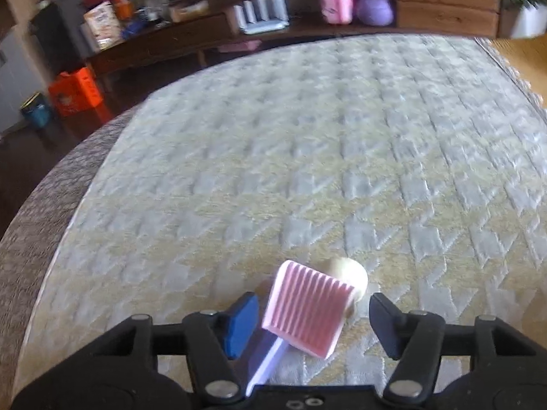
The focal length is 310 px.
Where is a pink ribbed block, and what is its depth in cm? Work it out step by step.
Pixel: (308, 302)
Edges: (269, 295), (343, 324)
Apparent size = √((343 - 269)² + (324 - 295)²) = 79 px
True size ≈ 3.5 cm
Distance = focal length · true size / apparent size = 310 · 3.5 / 79 = 13.7 cm
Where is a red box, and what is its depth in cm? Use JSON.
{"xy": [74, 93], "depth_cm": 154.5}
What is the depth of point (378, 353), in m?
0.158
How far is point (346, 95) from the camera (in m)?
0.307
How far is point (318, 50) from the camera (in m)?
0.393
